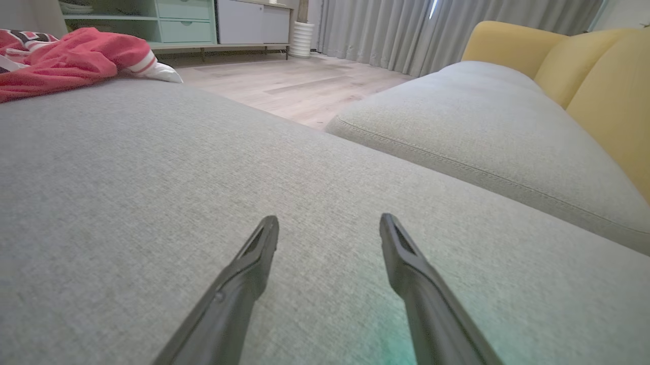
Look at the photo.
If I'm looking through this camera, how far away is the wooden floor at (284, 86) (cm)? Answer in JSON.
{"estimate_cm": 189.5}
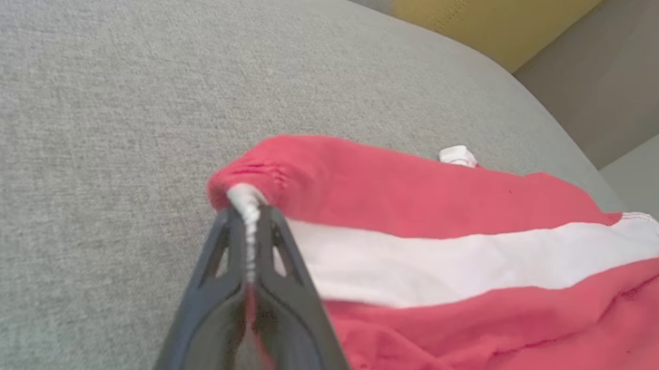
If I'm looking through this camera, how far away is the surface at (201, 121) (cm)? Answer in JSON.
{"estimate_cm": 17.3}
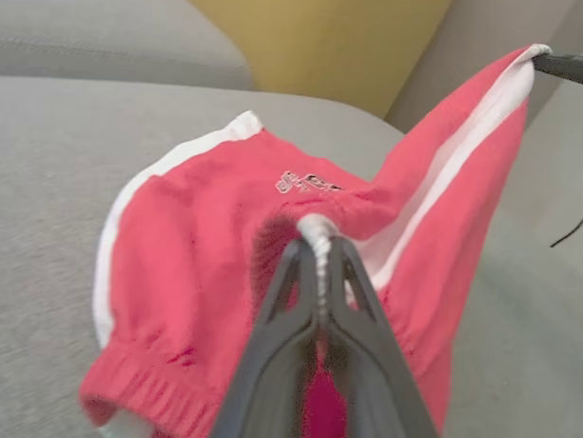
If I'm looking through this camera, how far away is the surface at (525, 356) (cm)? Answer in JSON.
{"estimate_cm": 33.1}
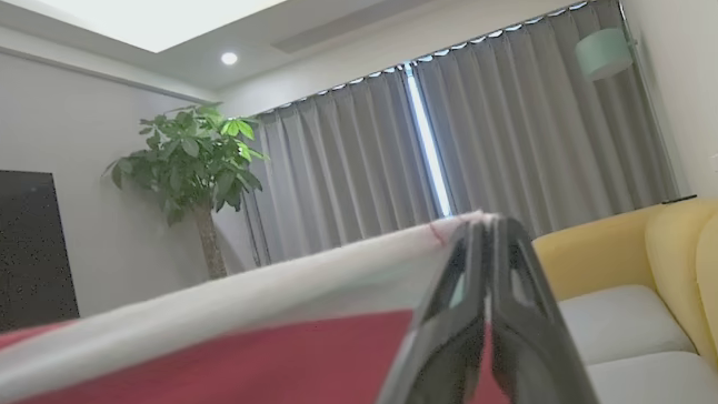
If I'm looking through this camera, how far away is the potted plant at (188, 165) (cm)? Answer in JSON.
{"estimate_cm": 338.6}
